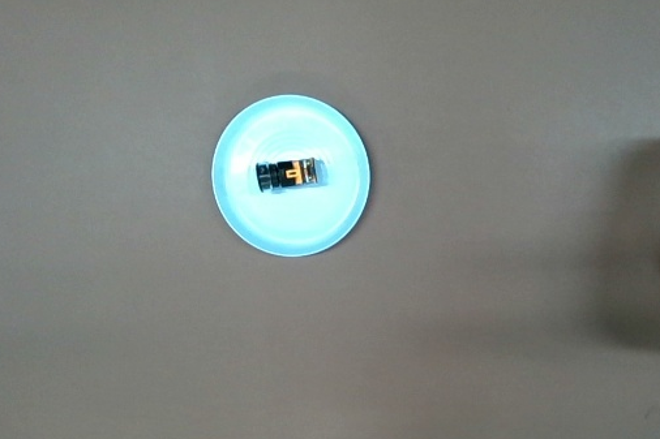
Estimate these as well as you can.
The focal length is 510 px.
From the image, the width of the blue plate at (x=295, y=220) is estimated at 18.3 centimetres.
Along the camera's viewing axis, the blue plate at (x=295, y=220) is 60.5 centimetres out.
